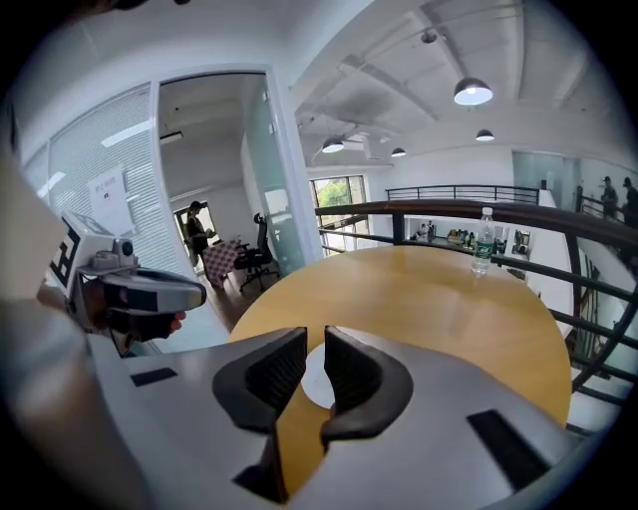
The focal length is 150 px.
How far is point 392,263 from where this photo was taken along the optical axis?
61.2 centimetres

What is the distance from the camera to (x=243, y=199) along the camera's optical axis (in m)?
3.712

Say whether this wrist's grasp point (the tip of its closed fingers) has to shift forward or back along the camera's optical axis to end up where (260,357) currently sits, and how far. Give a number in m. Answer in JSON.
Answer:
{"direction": "back", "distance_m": 0.045}

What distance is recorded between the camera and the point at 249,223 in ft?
12.902

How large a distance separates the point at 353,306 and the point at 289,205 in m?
1.046

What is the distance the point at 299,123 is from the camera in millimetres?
3332

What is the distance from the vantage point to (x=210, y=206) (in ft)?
10.947

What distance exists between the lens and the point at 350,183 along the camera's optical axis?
591.5 centimetres

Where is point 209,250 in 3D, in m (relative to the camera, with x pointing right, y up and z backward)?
(-1.825, 0.021, -2.211)

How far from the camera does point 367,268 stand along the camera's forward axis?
0.627m

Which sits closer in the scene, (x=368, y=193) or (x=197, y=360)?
(x=197, y=360)

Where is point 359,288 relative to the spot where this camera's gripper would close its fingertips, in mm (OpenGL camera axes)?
(150, -75, -401)

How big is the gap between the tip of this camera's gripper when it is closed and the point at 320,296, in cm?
42.3

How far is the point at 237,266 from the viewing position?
2227 mm

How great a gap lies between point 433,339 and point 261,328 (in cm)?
46.2

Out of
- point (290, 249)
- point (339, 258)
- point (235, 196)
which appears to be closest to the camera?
point (339, 258)

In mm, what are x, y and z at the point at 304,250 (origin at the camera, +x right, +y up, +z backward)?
(-124, 11, -1323)

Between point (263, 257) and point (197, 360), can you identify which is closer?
point (197, 360)

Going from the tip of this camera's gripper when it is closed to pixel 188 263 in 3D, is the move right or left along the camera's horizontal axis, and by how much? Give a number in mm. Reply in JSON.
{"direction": "left", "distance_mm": 896}

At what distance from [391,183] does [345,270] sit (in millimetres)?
7001

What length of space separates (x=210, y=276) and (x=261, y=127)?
2.379m

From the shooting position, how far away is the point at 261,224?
2.217m

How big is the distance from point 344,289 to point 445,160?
6.423 metres

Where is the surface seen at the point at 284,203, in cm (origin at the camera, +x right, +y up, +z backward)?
(-31.0, 44.2, -132.6)

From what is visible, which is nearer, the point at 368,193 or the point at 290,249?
the point at 290,249

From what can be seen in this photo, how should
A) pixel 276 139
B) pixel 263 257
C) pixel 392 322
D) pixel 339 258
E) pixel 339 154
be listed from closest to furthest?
pixel 392 322 < pixel 339 258 < pixel 276 139 < pixel 263 257 < pixel 339 154

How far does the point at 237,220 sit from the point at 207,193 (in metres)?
1.060
